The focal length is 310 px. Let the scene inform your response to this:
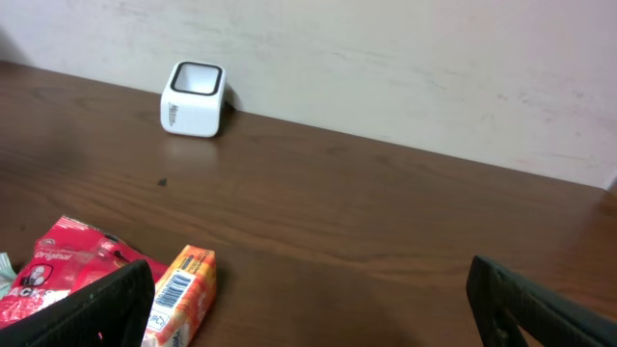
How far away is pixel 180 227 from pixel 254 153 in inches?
7.22

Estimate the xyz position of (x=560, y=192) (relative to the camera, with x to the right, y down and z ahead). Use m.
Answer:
(0.445, 0.035, 0.541)

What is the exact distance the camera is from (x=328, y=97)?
22.30 inches

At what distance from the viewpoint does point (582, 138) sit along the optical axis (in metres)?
0.538

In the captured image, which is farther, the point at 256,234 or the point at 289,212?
the point at 289,212

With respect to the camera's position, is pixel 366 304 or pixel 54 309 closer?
pixel 54 309

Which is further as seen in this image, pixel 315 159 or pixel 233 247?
pixel 315 159

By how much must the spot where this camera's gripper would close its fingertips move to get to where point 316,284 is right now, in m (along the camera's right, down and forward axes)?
(0.011, 0.071, 0.200)

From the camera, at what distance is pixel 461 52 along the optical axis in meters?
0.498

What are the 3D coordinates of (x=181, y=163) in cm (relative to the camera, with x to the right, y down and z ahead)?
(-16.9, -1.2, 42.6)

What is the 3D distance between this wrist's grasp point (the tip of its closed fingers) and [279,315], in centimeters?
18.9

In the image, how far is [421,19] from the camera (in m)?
0.484

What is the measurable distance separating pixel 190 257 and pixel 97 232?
98 mm

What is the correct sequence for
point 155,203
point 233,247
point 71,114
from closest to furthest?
point 233,247 → point 155,203 → point 71,114

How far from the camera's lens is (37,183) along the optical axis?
347 millimetres

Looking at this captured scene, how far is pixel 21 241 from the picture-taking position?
281 millimetres

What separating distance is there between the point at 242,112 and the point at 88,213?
34.0 centimetres

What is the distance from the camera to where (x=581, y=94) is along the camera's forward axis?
19.86 inches

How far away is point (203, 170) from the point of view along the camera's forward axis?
1.382 feet

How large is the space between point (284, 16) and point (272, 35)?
0.119 feet

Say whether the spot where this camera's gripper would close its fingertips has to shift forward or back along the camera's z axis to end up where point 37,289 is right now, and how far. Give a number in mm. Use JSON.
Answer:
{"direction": "forward", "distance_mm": 111}

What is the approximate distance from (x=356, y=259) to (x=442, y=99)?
35.2 cm

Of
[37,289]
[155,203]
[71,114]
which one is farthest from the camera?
[71,114]

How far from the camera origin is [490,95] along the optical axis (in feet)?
1.721

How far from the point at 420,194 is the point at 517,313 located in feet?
1.323

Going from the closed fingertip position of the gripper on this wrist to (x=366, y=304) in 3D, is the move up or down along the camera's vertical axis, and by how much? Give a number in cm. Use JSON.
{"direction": "down", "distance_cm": 8.6}

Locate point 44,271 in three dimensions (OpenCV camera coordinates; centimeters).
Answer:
(-18.0, 6.9, 21.4)
